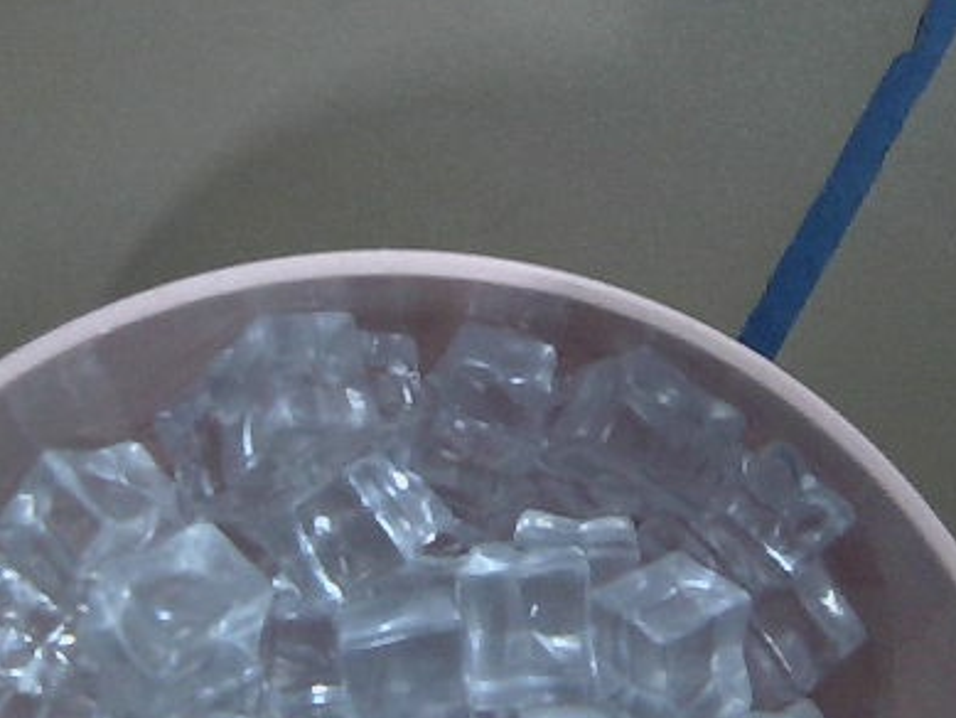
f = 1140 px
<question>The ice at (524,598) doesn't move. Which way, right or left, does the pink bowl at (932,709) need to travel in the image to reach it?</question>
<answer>left</answer>
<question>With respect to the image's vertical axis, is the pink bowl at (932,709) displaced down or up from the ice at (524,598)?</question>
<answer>down</answer>
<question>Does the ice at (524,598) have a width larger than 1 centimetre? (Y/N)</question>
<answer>Y</answer>
